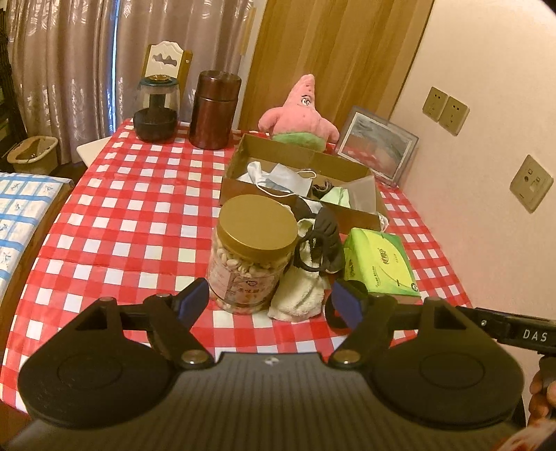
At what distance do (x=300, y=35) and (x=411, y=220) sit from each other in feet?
1.968

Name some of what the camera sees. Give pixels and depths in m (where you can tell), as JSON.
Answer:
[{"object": "black face mask", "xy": [325, 239], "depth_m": 0.362}, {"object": "red checked tablecloth", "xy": [122, 226], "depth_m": 0.396}, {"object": "green tissue pack", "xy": [379, 264], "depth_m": 0.352}, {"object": "pink starfish plush", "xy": [299, 115], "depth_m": 0.638}, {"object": "cardboard box", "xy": [278, 149], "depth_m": 0.635}, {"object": "blue checked bed", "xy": [21, 215]}]

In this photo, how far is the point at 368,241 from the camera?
0.387 m

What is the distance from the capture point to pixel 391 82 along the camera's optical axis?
2.328 feet

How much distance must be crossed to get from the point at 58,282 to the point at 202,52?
146.2cm

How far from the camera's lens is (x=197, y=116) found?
59.7cm

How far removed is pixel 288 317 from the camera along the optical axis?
34.3 centimetres

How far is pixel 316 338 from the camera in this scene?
0.334m

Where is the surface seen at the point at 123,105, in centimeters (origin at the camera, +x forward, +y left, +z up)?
(138.6, 97.1, 75.0)

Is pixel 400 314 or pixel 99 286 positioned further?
pixel 99 286

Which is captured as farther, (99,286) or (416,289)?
(416,289)

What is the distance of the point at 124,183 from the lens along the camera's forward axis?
473mm

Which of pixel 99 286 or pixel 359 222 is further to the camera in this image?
pixel 359 222

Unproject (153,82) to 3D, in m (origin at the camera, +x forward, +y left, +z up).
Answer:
(0.519, 0.286, 0.334)

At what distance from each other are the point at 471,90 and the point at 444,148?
186mm

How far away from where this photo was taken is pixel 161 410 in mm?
39

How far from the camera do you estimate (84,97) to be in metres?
1.271

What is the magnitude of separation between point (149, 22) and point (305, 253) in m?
1.584
